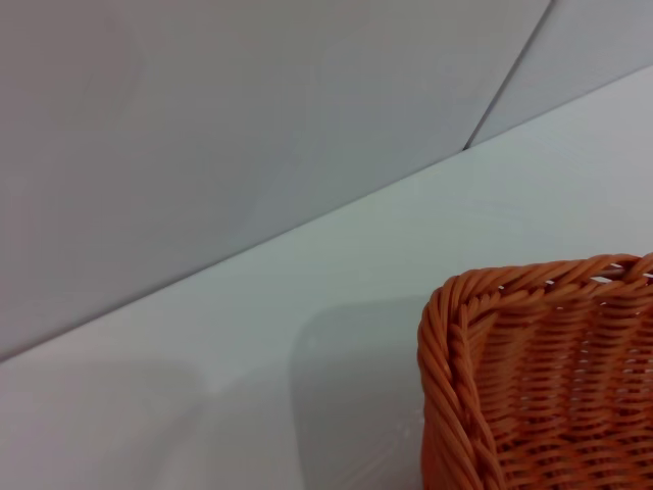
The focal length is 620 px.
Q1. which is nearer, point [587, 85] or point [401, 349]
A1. Point [401, 349] is nearer.

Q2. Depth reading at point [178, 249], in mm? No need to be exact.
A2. Around 276 millimetres.

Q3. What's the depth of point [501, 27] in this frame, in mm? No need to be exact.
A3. Depth: 287 millimetres.

